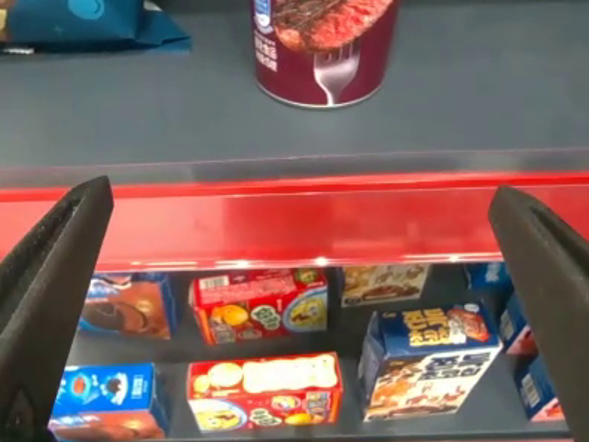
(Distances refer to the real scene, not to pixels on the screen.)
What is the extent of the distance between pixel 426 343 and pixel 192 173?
0.926 feet

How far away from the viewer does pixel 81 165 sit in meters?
0.197

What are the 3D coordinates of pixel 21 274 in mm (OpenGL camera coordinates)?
(-52, -10, -88)

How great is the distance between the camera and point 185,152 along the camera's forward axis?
0.666 ft

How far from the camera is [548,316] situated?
0.101 metres

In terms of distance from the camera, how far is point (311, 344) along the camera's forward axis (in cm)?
55.0

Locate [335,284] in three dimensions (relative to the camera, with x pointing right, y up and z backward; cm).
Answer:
(4.6, -7.3, -56.1)

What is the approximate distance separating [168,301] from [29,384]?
17.95 inches

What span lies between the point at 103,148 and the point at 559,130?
0.648 ft

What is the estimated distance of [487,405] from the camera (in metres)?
0.507

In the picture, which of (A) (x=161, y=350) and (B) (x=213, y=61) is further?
(A) (x=161, y=350)

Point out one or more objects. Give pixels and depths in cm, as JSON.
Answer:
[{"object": "red can", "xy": [324, 27], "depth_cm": 19.7}]

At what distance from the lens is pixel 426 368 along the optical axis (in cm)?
42.1

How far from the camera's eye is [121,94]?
0.748ft

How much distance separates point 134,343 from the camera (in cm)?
54.4

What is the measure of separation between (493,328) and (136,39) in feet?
1.160

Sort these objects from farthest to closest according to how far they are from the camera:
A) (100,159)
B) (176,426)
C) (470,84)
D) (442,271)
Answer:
1. (442,271)
2. (176,426)
3. (470,84)
4. (100,159)
